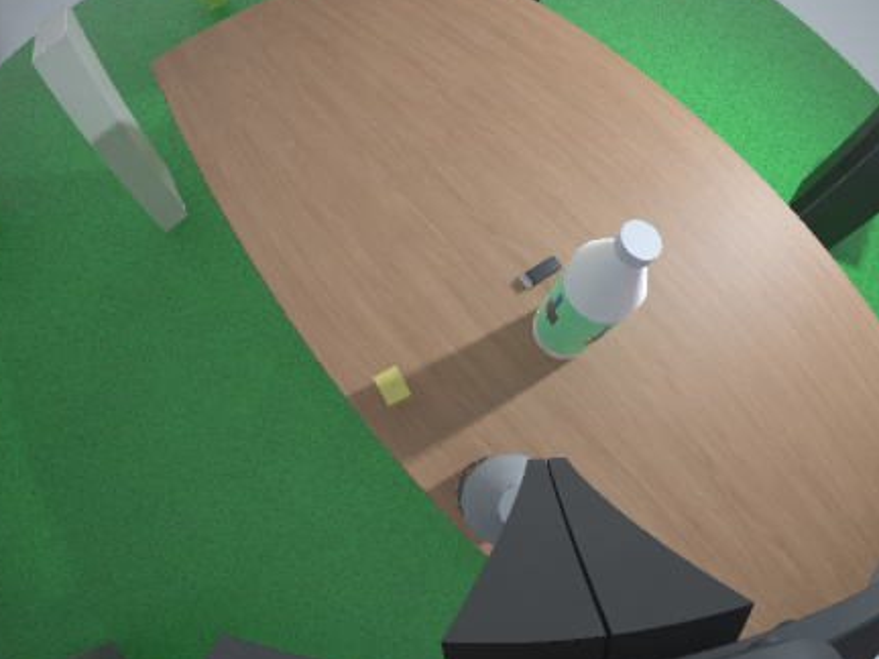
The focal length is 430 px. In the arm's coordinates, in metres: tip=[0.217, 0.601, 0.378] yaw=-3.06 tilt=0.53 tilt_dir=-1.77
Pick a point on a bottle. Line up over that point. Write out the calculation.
Bottle: at (487, 493)
Where the gripper would land: (466, 464)
Offset right in the picture ≈ 0.006 m
Offset up in the picture ≈ -0.019 m
Picture right, in the arm's axes = (cos(yaw), sin(yaw)) = (cos(-3.06), sin(-3.06)) = (-0.997, -0.082)
Picture up, in the arm's axes = (-sin(yaw), cos(yaw)) = (0.082, -0.997)
Move = offset right · picture right + offset up · picture up = 0.006 · (-0.997, -0.082) + (-0.019) · (0.082, -0.997) = (-0.008, 0.018) m
Goal = tip + move = (0.217, 0.601) + (-0.008, 0.018) = (0.209, 0.619) m
Length of the move = √((-0.008)² + 0.018²) = 0.01970 m
Already lined up (within 0.02 m)? 0.01970 < 0.02, so yes
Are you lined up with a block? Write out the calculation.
Block: at (393, 387)
Where the gripper would land: (466, 464)
Offset right in the picture ≈ -0.067 m
Offset up in the picture ≈ 0.069 m
Picture right, in the arm's axes = (cos(yaw), sin(yaw)) = (cos(-3.06), sin(-3.06)) = (-0.997, -0.082)
Picture up, in the arm's axes = (-sin(yaw), cos(yaw)) = (0.082, -0.997)
Move = offset right · picture right + offset up · picture up = -0.067 · (-0.997, -0.082) + 0.069 · (0.082, -0.997) = (0.072, -0.063) m
Goal = tip + move = (0.217, 0.601) + (0.072, -0.063) = (0.289, 0.538) m
Length of the move = √(0.072² + (-0.063)²) = 0.096 m
Lined up (within 0.02 m)? 0.096 ≥ 0.02, so no
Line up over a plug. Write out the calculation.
Plug: at (540, 271)
Where the gripper would land: (466, 464)
Offset right in the picture ≈ 0.077 m
Offset up in the picture ≈ 0.194 m
Picture right, in the arm's axes = (cos(yaw), sin(yaw)) = (cos(-3.06), sin(-3.06)) = (-0.997, -0.082)
Picture up, in the arm's axes = (-sin(yaw), cos(yaw)) = (0.082, -0.997)
Move = offset right · picture right + offset up · picture up = 0.077 · (-0.997, -0.082) + 0.194 · (0.082, -0.997) = (-0.061, -0.200) m
Goal = tip + move = (0.217, 0.601) + (-0.061, -0.200) = (0.156, 0.401) m
Length of the move = √((-0.061)² + (-0.200)²) = 0.209 m
Already lined up (within 0.02 m)? 0.209 ≥ 0.02, so no
